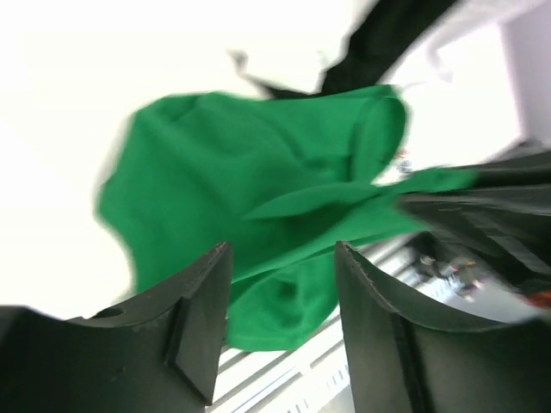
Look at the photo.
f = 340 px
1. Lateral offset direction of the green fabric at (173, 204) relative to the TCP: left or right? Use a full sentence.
Relative to the gripper, the green fabric is on the left.
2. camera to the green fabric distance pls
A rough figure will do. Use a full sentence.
The camera depth at the green fabric is 29 cm.
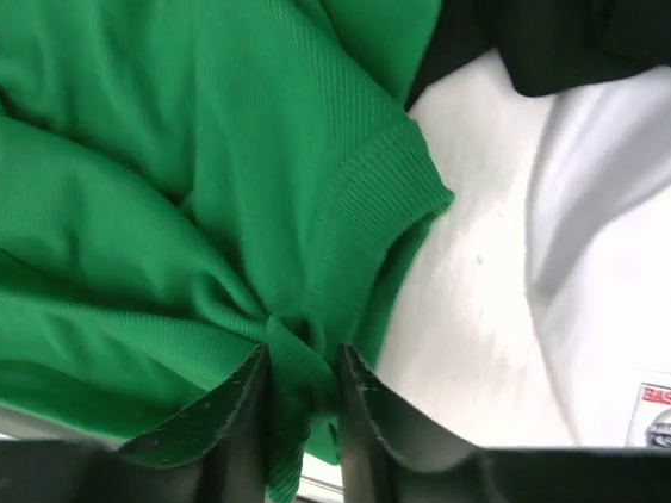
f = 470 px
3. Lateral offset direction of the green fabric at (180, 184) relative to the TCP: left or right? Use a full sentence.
Relative to the gripper, the green fabric is on the left.
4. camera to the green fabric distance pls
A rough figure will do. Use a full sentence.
The camera depth at the green fabric is 17 cm.
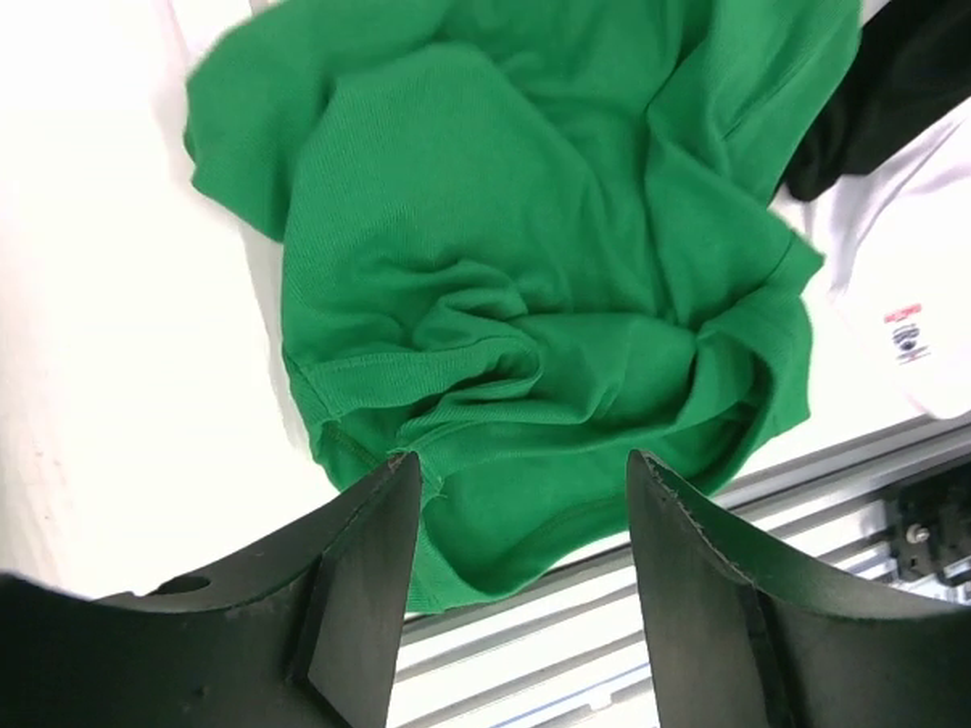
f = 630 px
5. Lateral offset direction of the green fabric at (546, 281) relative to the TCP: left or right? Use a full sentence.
Relative to the gripper, the green fabric is on the right.
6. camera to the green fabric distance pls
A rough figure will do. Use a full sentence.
The camera depth at the green fabric is 31 cm.
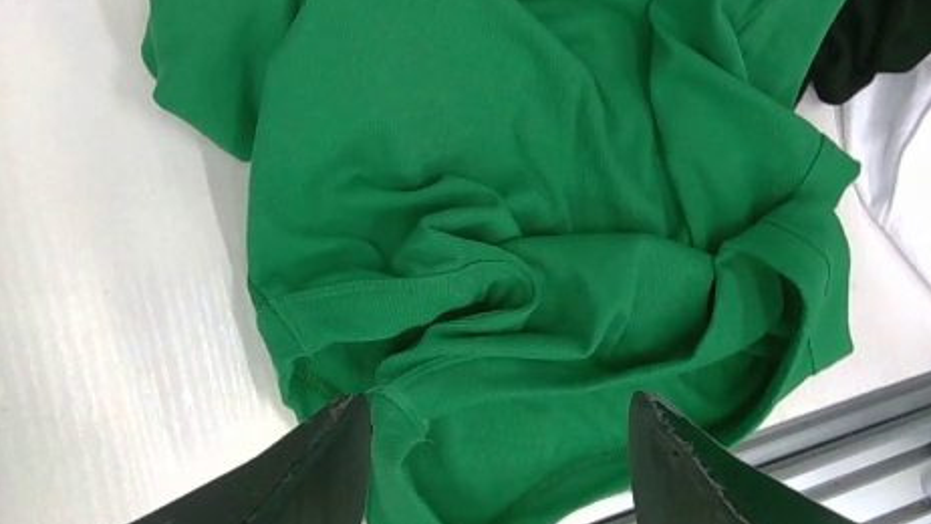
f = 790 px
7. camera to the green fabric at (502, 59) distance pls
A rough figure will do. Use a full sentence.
The camera depth at the green fabric is 33 cm.
